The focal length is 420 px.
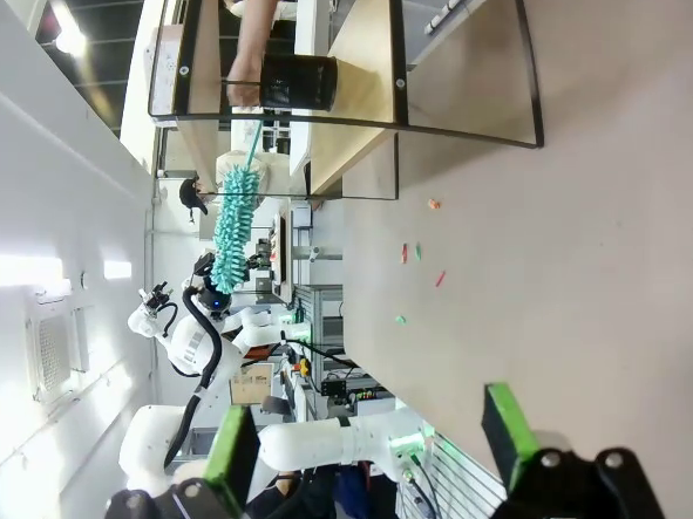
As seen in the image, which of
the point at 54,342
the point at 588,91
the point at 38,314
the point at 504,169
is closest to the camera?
the point at 588,91

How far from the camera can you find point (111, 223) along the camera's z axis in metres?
3.780

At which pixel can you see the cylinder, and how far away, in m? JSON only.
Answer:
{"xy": [298, 81], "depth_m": 0.516}

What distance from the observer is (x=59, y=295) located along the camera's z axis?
101.32 inches

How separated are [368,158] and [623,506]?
0.889 meters

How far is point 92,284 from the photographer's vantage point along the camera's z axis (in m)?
3.240

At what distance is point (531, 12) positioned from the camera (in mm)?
370

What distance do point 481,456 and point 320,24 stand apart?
5.758 ft

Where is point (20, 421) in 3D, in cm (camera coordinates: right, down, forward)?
(-195.3, 94.0, 185.0)

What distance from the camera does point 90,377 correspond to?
3066mm

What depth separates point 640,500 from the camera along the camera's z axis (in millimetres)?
72

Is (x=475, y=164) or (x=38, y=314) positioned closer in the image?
(x=475, y=164)

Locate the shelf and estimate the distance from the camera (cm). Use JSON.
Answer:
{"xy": [361, 66], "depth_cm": 41.9}

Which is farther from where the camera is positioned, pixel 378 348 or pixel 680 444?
pixel 378 348

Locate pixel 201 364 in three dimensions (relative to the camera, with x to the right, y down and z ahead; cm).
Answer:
(-34.5, 24.8, 94.1)

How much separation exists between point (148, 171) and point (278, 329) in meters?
3.593

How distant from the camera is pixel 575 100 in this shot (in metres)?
0.327

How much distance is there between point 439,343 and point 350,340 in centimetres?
51.2

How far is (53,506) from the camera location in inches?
77.12
